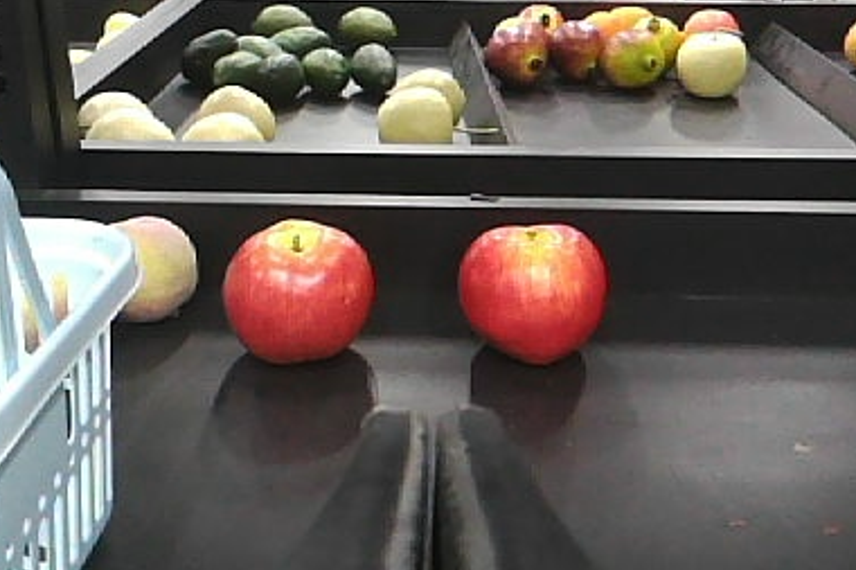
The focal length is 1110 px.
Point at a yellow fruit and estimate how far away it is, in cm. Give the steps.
Location: (167, 257)
Edges: (153, 218), (161, 319)
Span in the image = √((161 − 153)² + (319 − 218)²) = 101 px
Actual span ≈ 7.2 cm
Depth = focal length × actual span / span in the image = 1110 × 7.2 / 101 = 79.1 cm
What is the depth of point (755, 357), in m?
0.747
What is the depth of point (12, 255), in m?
0.407
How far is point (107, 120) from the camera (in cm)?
97.7
